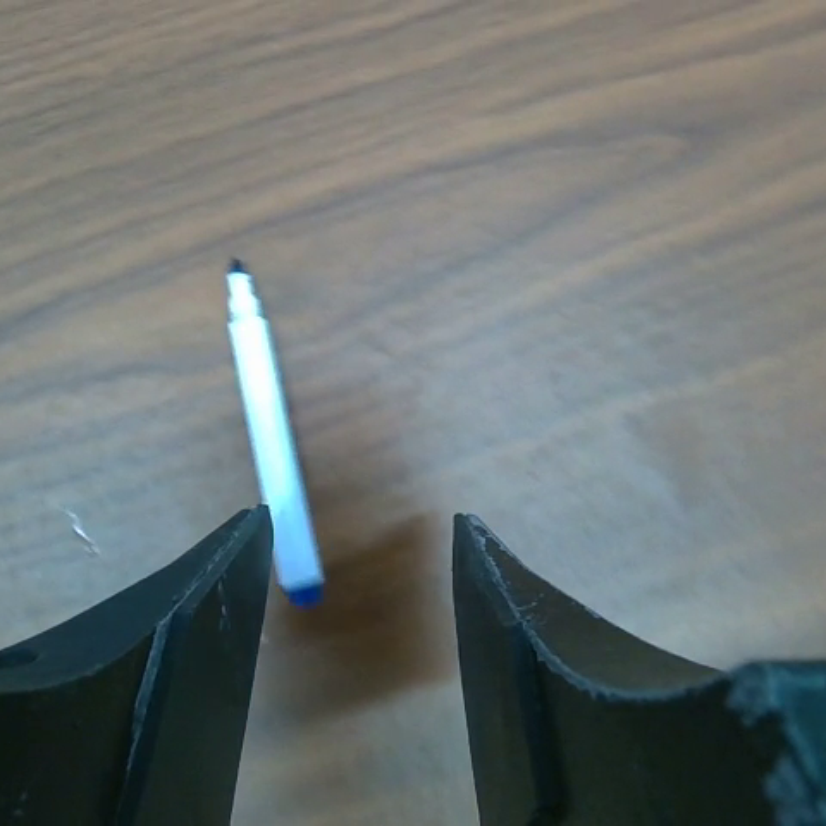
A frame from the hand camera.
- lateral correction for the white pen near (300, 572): left
